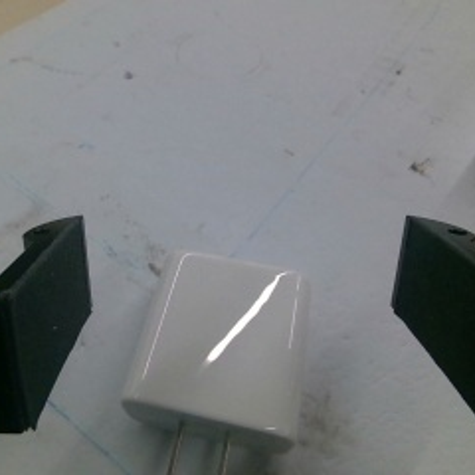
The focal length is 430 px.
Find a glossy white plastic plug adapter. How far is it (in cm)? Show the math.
Pixel: (216, 367)
Opposite edges: (143, 331), (302, 365)
Size in the image = √((302 − 143)² + (365 − 331)²) = 163 px
True size ≈ 4.4 cm
Distance = focal length × true size ÷ size in the image = 430 × 4.4 ÷ 163 = 11.6 cm
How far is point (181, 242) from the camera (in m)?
0.172
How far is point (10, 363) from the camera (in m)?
0.069
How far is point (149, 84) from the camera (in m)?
0.233
